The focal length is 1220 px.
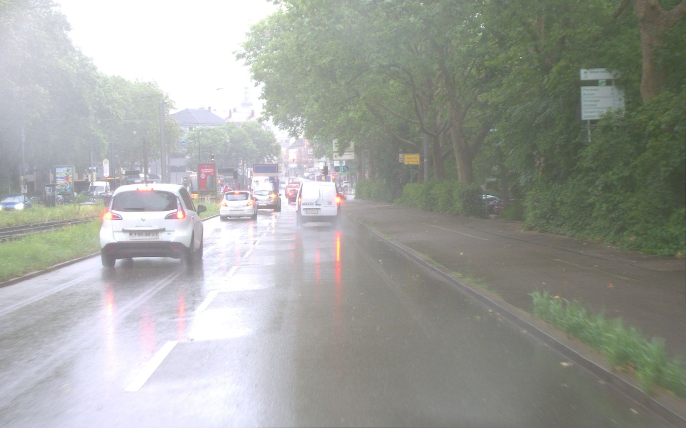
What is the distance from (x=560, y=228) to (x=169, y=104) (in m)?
25.0

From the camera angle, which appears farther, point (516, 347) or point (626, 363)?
point (516, 347)

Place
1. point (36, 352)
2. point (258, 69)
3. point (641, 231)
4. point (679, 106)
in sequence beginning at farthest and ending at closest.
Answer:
point (258, 69), point (641, 231), point (679, 106), point (36, 352)

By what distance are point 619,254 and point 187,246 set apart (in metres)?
8.04

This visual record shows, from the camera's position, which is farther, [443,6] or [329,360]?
[443,6]

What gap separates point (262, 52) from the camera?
74.0 metres

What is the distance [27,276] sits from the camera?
808 inches

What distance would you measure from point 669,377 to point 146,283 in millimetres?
15977

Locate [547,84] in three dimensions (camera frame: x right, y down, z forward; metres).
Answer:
(5.52, -3.33, 32.71)

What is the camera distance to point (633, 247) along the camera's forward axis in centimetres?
2422

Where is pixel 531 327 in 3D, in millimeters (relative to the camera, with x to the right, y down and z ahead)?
(2027, 1249, 13029)

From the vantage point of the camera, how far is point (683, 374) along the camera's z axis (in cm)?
810

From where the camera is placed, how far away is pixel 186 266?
23.4 meters

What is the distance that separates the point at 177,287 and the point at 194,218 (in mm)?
1363

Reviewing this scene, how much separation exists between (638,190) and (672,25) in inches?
157

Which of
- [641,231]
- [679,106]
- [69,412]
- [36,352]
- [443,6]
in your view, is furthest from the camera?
[443,6]

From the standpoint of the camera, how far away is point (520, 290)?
16.8 meters

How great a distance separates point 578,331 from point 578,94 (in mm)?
18460

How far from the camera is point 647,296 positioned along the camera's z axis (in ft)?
48.9

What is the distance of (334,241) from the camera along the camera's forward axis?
4716 cm

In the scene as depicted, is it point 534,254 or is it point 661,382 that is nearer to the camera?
point 661,382

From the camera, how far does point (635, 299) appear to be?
47.6 ft

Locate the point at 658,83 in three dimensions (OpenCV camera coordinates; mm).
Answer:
(6445, -2541, 24817)
